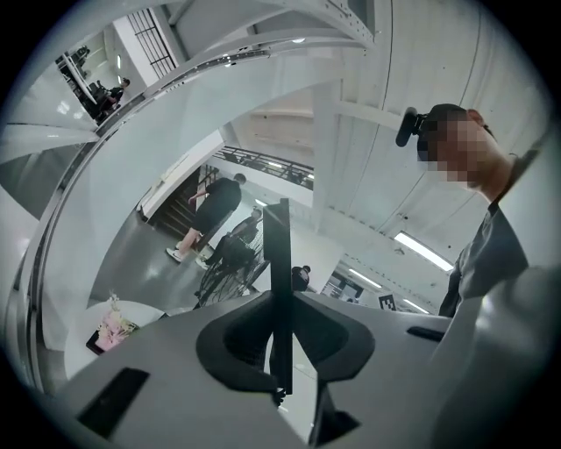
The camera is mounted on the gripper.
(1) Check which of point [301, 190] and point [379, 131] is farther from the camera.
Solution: point [301, 190]
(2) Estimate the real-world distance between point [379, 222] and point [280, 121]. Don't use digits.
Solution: five hundred forty-six centimetres
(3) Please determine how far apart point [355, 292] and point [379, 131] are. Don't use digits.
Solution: five hundred thirty-four centimetres
